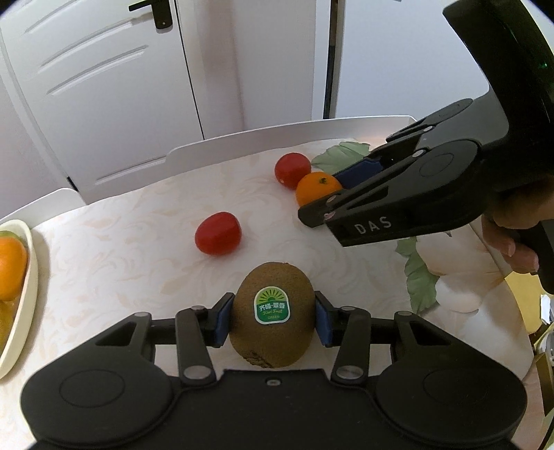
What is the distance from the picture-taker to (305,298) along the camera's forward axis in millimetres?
132

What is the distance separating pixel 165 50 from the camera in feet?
2.39

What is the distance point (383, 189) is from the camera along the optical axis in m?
0.11

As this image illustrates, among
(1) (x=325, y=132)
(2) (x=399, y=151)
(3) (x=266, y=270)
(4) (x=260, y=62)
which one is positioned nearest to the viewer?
(3) (x=266, y=270)

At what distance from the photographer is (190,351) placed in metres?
0.07

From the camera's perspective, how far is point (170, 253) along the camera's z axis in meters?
0.20

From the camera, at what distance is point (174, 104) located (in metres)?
0.94

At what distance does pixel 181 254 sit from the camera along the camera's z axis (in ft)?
0.64

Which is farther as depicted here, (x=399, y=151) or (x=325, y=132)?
(x=325, y=132)

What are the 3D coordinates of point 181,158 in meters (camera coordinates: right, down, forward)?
(-0.087, -0.076, 0.226)

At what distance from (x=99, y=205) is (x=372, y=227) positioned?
0.26m

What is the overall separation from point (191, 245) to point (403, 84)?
35.1 cm

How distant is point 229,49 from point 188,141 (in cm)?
48.0

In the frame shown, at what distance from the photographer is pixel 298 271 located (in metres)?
0.14

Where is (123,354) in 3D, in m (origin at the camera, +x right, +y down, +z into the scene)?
(-0.045, 0.034, 0.061)

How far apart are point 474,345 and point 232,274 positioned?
194 millimetres

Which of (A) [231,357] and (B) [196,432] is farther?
(A) [231,357]

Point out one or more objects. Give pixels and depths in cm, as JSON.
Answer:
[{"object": "green-and-white sticker", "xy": [272, 316], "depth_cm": 12.3}]
